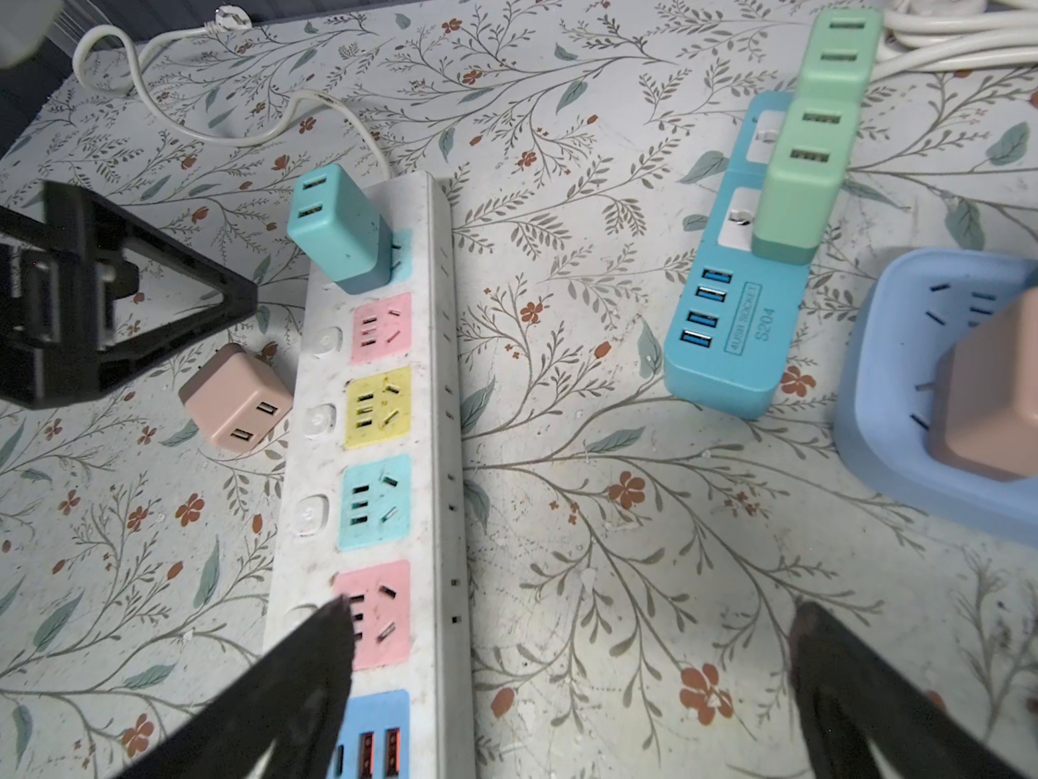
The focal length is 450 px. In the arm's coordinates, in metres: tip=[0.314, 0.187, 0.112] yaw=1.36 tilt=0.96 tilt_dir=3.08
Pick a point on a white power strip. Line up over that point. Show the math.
White power strip: at (403, 556)
Going straight down, the gripper lands at: (621, 621)
Gap right in the image ≈ -0.084 m
Gap up in the image ≈ 0.023 m
Image right, in the arm's axes = (cos(yaw), sin(yaw)) = (cos(1.36), sin(1.36)) = (0.209, 0.978)
Image up, in the arm's axes = (-sin(yaw), cos(yaw)) = (-0.978, 0.209)
Move = gap right × image right + gap up × image up = -0.084 × (0.209, 0.978) + 0.023 × (-0.978, 0.209) = (-0.040, -0.077) m
Goal = tip + move = (0.314, 0.187) + (-0.040, -0.077) = (0.274, 0.110) m
Length of the move = √((-0.040)² + (-0.077)²) = 0.087 m
Lined up to begin with (within 0.02 m)? 0.087 ≥ 0.02, so no
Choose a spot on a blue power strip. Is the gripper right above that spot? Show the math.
Blue power strip: at (730, 334)
Going straight down, the gripper lands at: (621, 621)
Gap right in the image ≈ 0.056 m
Gap up in the image ≈ 0.100 m
Image right, in the arm's axes = (cos(yaw), sin(yaw)) = (cos(1.36), sin(1.36)) = (0.209, 0.978)
Image up, in the arm's axes = (-sin(yaw), cos(yaw)) = (-0.978, 0.209)
Move = gap right × image right + gap up × image up = 0.056 × (0.209, 0.978) + 0.100 × (-0.978, 0.209) = (-0.086, 0.076) m
Goal = tip + move = (0.314, 0.187) + (-0.086, 0.076) = (0.228, 0.263) m
Length of the move = √((-0.086)² + 0.076²) = 0.115 m
Lined up (within 0.02 m)? 0.115 ≥ 0.02, so no
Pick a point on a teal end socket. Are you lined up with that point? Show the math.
Teal end socket: at (337, 226)
Going straight down, the gripper lands at: (621, 621)
Gap right in the image ≈ -0.113 m
Gap up in the image ≈ 0.152 m
Image right, in the arm's axes = (cos(yaw), sin(yaw)) = (cos(1.36), sin(1.36)) = (0.209, 0.978)
Image up, in the arm's axes = (-sin(yaw), cos(yaw)) = (-0.978, 0.209)
Move = gap right × image right + gap up × image up = -0.113 × (0.209, 0.978) + 0.152 × (-0.978, 0.209) = (-0.172, -0.079) m
Goal = tip + move = (0.314, 0.187) + (-0.172, -0.079) = (0.142, 0.108) m
Length of the move = √((-0.172)² + (-0.079)²) = 0.189 m
Lined up (within 0.02 m)? 0.189 ≥ 0.02, so no
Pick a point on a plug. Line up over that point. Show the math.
Plug: at (1036, 398)
Going straight down, the gripper lands at: (621, 621)
Gap right in the image ≈ 0.119 m
Gap up in the image ≈ 0.047 m
Image right, in the arm's axes = (cos(yaw), sin(yaw)) = (cos(1.36), sin(1.36)) = (0.209, 0.978)
Image up, in the arm's axes = (-sin(yaw), cos(yaw)) = (-0.978, 0.209)
Move = gap right × image right + gap up × image up = 0.119 × (0.209, 0.978) + 0.047 × (-0.978, 0.209) = (-0.021, 0.126) m
Goal = tip + move = (0.314, 0.187) + (-0.021, 0.126) = (0.293, 0.313) m
Length of the move = √((-0.021)² + 0.126²) = 0.128 m
Lined up to begin with (within 0.02 m)? 0.128 ≥ 0.02, so no
